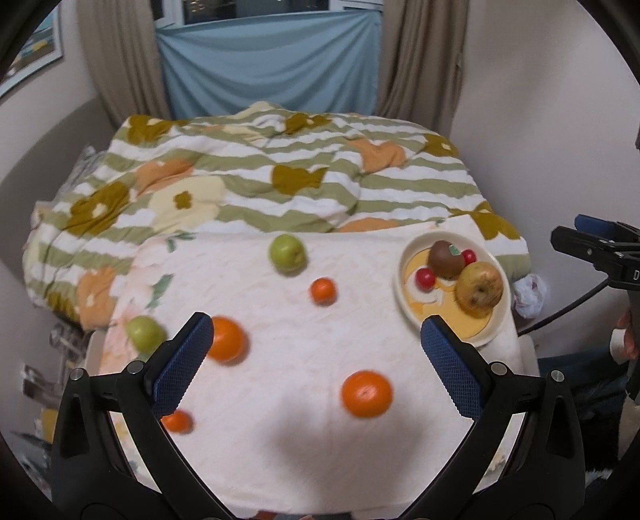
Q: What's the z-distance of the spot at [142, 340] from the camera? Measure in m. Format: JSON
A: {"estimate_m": 0.24}
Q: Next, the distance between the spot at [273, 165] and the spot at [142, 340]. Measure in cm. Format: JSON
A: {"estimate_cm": 66}
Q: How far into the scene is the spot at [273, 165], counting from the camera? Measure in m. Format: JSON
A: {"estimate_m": 0.77}
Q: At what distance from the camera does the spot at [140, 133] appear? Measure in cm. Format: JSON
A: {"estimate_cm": 80}
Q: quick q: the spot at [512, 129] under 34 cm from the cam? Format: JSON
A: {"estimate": false}
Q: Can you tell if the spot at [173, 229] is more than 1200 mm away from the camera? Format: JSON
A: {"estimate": false}
